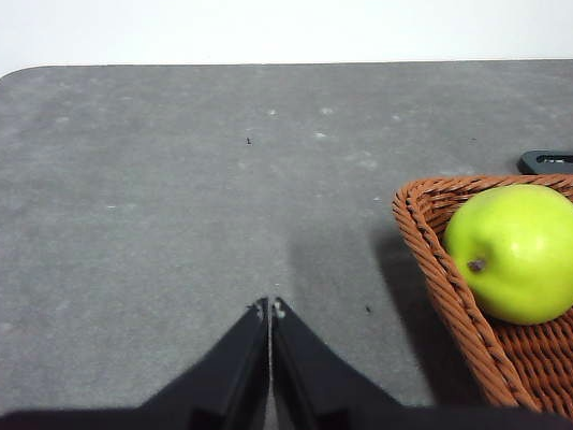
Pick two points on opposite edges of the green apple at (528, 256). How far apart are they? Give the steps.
Real span ≈ 7.0 cm
Endpoints: (490, 189), (561, 314)
Span in pixels = √((561 - 490)² + (314 - 189)²) = 144 px
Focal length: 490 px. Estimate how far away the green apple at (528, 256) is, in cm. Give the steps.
Depth = focal length · real span / span in pixels = 490 · 7.0 / 144 = 23.8 cm
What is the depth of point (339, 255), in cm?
34.5
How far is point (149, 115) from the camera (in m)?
0.564
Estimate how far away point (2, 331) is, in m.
0.283
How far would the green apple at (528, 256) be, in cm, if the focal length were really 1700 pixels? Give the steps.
Depth = focal length · real span / span in pixels = 1700 · 7.0 / 144 = 82.6 cm
